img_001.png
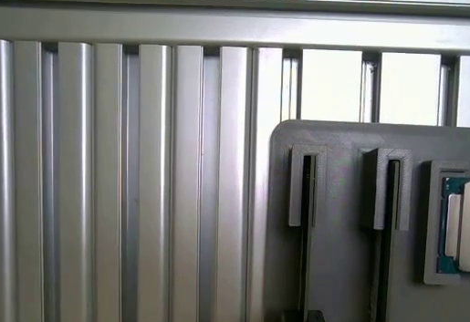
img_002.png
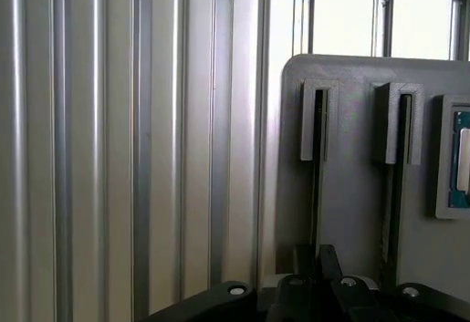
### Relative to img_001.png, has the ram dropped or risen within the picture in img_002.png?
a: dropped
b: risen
b

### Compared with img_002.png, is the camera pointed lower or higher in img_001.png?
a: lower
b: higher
b

